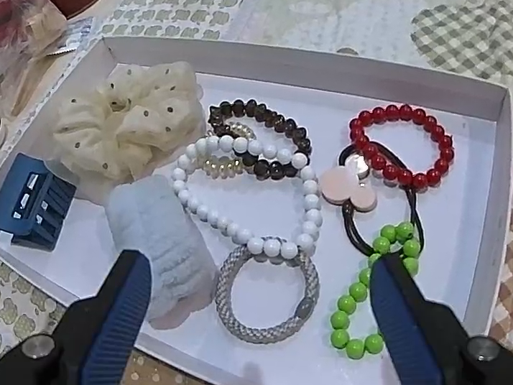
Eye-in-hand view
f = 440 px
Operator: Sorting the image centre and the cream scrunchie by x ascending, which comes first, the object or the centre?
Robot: The object
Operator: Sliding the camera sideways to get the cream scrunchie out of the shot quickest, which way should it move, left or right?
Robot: Right
